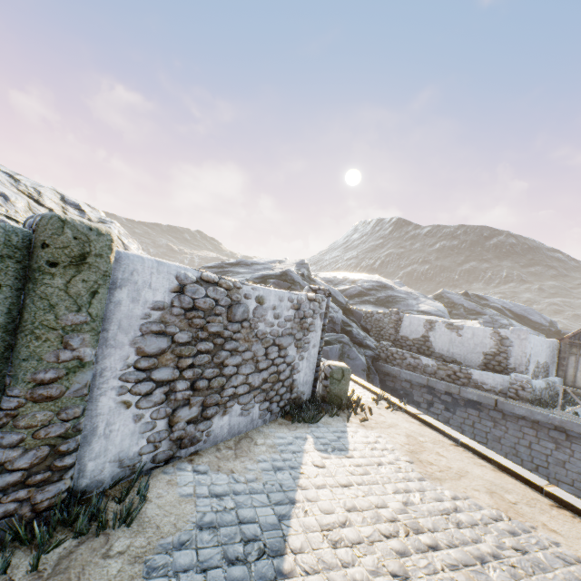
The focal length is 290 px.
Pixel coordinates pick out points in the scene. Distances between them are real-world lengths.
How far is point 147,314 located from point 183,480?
2.41 metres

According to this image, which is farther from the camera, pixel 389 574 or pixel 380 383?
pixel 380 383

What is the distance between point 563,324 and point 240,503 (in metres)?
76.7

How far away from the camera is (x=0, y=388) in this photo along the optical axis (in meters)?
2.78

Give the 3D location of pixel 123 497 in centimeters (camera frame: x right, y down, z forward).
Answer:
(-203, 251, 354)

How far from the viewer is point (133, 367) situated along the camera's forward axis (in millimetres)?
3805

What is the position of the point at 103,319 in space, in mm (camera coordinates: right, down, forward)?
(-2209, 339, 3439)

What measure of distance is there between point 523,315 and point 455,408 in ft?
88.0

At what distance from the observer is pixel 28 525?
2.81 meters

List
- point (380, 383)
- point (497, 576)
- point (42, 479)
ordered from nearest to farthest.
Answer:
point (42, 479) < point (497, 576) < point (380, 383)

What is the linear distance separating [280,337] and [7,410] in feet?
14.4

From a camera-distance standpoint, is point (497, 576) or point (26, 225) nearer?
point (26, 225)

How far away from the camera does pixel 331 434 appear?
6.37m

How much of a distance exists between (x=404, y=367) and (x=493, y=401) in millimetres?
4208

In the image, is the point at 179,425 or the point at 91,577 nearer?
the point at 91,577

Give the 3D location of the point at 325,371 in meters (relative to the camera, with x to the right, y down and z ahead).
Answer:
(0.96, 2.24, 8.02)

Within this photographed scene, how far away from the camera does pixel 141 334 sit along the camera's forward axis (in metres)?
3.83

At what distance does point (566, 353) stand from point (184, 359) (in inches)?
794

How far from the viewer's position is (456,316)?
33438 mm

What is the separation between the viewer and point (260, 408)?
20.1 ft

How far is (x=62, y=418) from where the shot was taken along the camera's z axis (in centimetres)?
309

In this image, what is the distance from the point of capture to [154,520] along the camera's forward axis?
132 inches

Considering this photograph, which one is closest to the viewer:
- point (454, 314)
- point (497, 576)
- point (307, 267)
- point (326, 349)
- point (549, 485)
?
point (497, 576)
